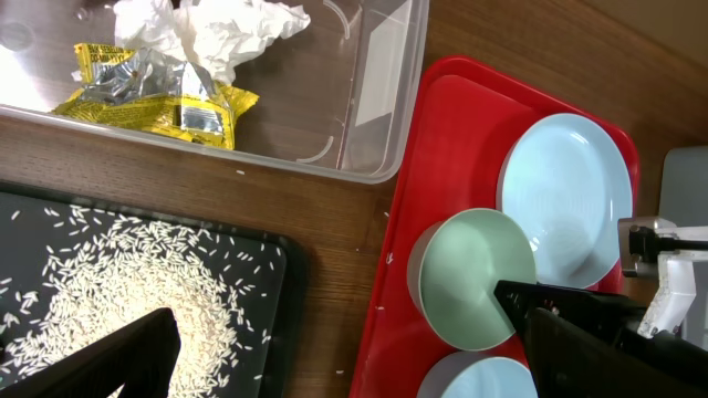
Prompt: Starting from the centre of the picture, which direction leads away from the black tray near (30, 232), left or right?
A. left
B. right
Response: B. right

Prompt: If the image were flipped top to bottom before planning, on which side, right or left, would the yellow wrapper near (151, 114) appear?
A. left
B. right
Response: A. left

